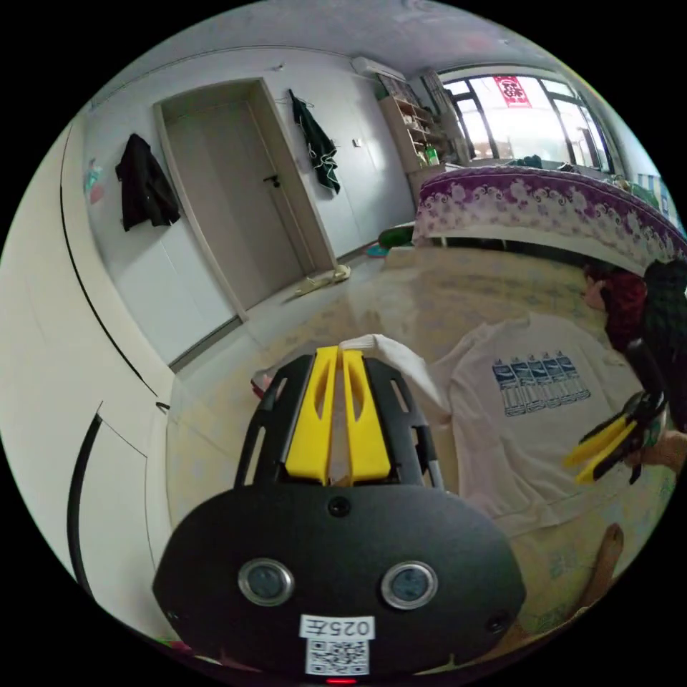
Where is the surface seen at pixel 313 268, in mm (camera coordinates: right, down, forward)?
(-390, -942, 2189)

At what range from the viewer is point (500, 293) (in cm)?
84.5

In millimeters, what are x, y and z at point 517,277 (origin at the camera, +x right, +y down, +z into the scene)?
(973, -418, 854)

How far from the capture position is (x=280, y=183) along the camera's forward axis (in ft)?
5.326

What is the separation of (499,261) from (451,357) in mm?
864

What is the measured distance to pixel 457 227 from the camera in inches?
40.92

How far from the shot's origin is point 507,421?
41.7 cm

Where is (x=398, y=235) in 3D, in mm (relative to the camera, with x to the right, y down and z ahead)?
(508, -1130, 1745)

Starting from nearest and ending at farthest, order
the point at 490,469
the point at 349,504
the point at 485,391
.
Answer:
the point at 349,504
the point at 490,469
the point at 485,391

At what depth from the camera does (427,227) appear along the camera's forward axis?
3.934 ft

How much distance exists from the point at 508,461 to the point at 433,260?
126.1 cm

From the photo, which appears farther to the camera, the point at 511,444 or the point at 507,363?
the point at 507,363

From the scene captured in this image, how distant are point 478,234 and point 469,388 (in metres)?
1.040

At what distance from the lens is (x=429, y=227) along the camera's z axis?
1.194 metres

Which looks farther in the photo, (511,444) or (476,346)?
(476,346)

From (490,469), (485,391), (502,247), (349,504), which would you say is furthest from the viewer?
(502,247)

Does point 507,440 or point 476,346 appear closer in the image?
point 507,440

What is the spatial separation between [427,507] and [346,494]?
0.024 metres

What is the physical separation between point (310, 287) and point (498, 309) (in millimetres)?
1423

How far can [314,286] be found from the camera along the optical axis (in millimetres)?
1678

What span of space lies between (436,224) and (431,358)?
3.427 ft

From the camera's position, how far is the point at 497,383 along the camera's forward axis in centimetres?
51.1

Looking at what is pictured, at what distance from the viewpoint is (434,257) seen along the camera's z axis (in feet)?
4.037
